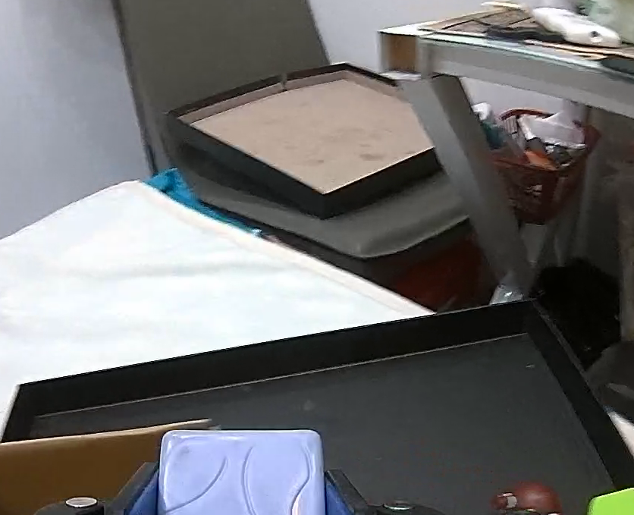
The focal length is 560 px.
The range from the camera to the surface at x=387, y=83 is 99.9 cm.
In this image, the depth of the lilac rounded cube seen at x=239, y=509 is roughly 10.8 cm.
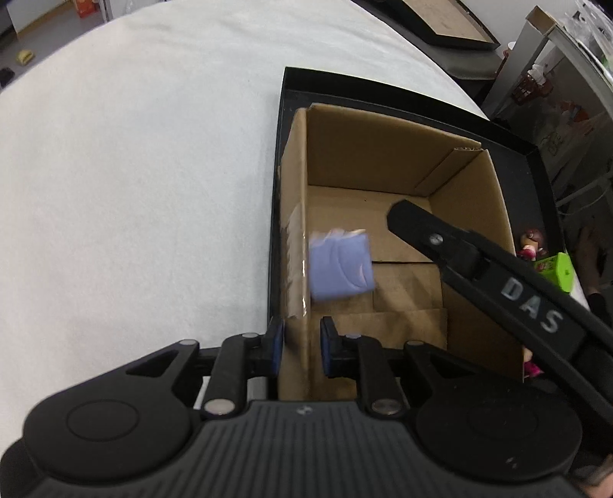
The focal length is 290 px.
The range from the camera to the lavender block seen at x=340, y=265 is 19.1 cm.
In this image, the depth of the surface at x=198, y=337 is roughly 20.2 cm.
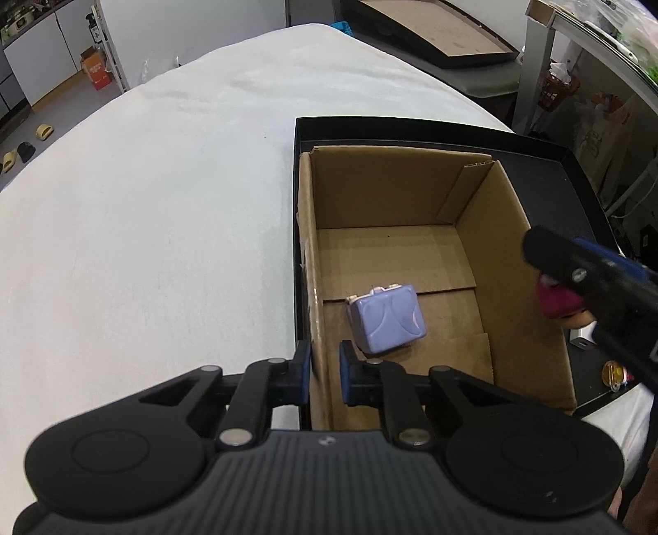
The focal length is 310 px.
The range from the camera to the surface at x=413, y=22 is 53.6 cm.
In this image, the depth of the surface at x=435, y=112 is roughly 37.6 cm.
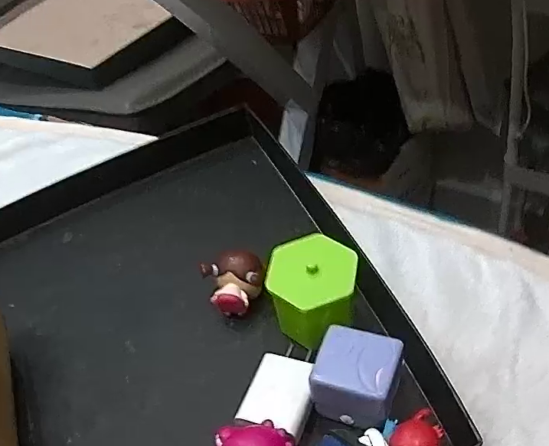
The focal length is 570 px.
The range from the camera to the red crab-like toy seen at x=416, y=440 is 26.8 cm.
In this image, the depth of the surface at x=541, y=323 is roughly 31.9 cm.
